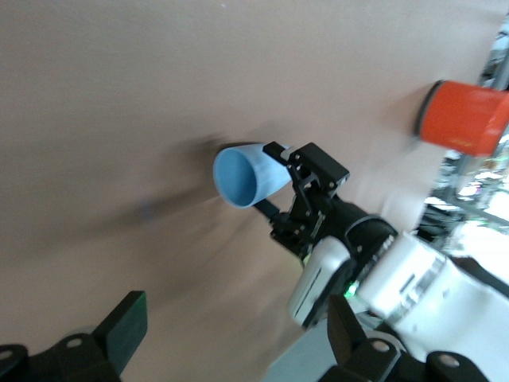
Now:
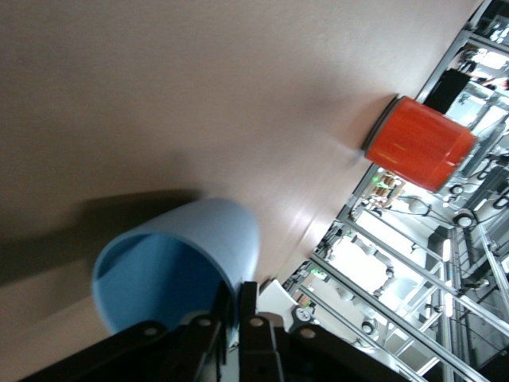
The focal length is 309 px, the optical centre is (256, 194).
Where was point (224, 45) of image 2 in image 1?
[250, 127]
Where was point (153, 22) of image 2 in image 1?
[222, 133]
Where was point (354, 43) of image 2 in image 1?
[338, 84]
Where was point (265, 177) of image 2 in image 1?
hidden
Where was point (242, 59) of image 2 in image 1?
[260, 127]
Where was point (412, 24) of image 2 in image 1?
[404, 40]
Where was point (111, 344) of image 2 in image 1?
on the gripper
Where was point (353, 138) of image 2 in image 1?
[391, 128]
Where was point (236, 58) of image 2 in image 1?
[257, 128]
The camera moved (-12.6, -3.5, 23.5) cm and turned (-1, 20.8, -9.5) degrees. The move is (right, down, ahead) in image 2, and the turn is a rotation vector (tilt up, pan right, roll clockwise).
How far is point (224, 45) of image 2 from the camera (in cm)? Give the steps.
Match in image 1: (250, 127)
Lens distortion: small
Without the rotation = (250, 127) rotated by (1, -20.8, 9.5) degrees = (145, 106)
Parallax in x = 145 - 224 = -79 px
Pixels from centre = 145 - 256 = -111 px
Depth = (focal length * move right - pixels from centre * move ahead) / parallax = (309 * (-12.6) - (-111) * 23.5) / (-79) = (-3893.4 - (-2608.5)) / (-79) = -1284.9 / (-79) = 16.3 cm
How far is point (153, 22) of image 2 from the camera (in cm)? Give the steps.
Match in image 1: (222, 133)
Lens distortion: small
Without the rotation = (222, 133) rotated by (1, -20.8, 9.5) degrees = (111, 105)
Parallax in y = 105 - 22 = 83 px
Pixels from centre = 105 - 194 = -89 px
Depth = (focal length * move down - pixels from centre * move ahead) / parallax = (309 * (-3.5) - (-89) * 23.5) / 83 = (-1081.5 - (-2091.5)) / 83 = 1010 / 83 = 12.2 cm
